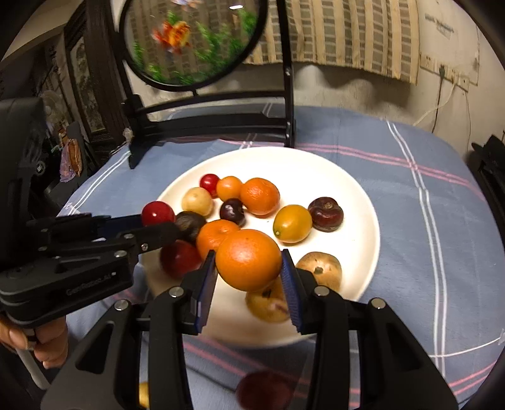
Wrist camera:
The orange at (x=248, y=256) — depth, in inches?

3.9 in, roughly.

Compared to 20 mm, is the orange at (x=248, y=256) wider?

yep

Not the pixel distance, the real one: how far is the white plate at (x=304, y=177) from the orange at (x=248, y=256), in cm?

roughly 17.9 cm

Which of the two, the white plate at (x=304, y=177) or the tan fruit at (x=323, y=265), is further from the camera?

The white plate, I'd say.

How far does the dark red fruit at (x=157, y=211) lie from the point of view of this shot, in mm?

148 mm from the camera.

